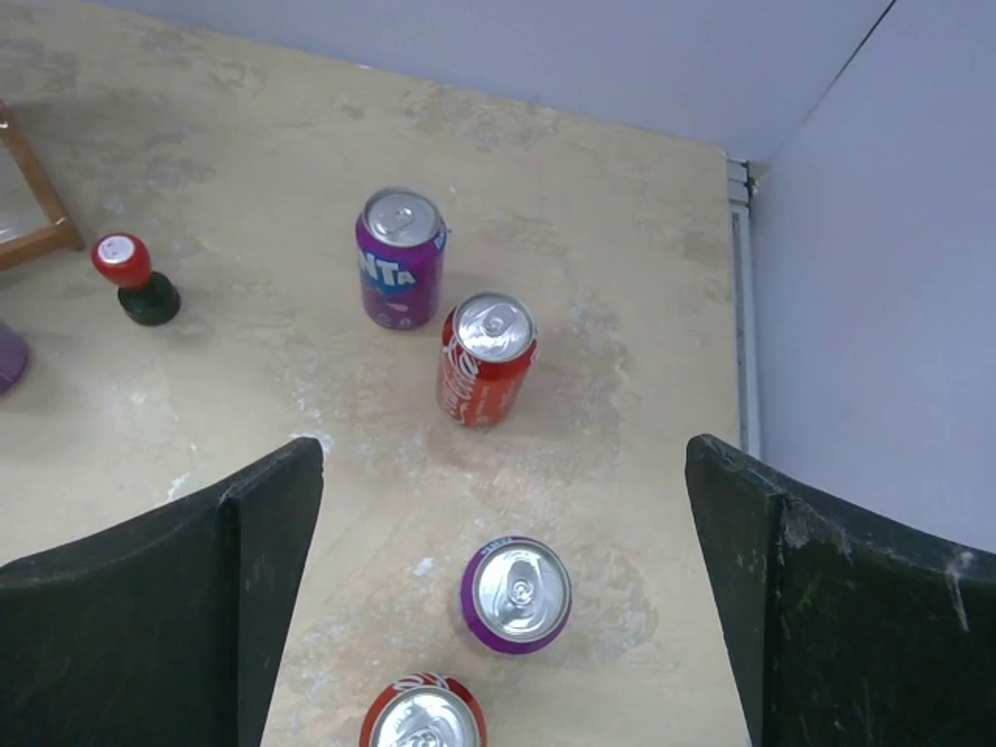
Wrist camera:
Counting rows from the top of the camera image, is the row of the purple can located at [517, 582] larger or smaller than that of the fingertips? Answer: larger
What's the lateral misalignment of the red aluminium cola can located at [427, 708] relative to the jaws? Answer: 0.040m to the left
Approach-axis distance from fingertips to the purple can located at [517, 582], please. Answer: roughly 0.044m
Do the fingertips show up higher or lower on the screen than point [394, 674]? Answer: higher
